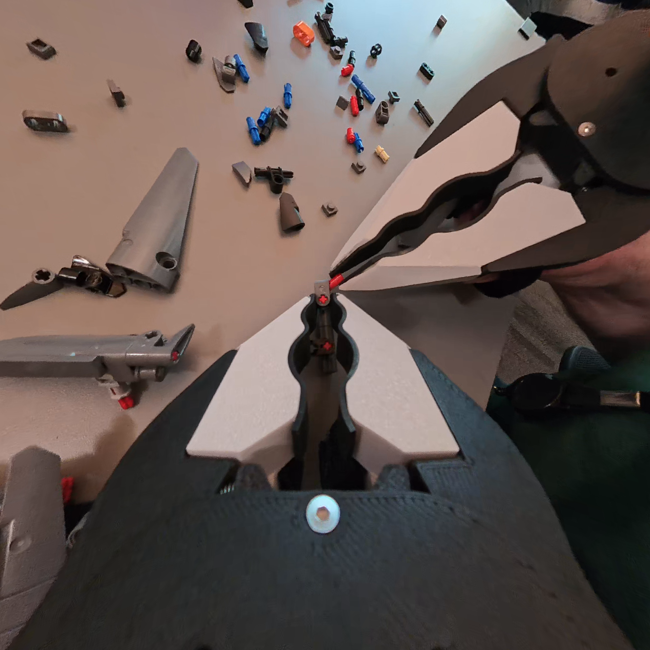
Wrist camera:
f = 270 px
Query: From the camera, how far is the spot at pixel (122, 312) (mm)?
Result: It's about 125 millimeters away.
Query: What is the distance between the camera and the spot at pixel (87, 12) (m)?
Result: I'd estimate 0.155 meters.
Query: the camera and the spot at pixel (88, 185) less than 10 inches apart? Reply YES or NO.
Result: YES
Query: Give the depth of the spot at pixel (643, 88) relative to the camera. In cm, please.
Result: It's roughly 10.1 centimeters from the lens.
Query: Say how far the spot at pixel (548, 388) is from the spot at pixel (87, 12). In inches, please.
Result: 13.9 inches
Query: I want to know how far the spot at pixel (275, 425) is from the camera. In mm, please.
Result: Around 69 millimeters.
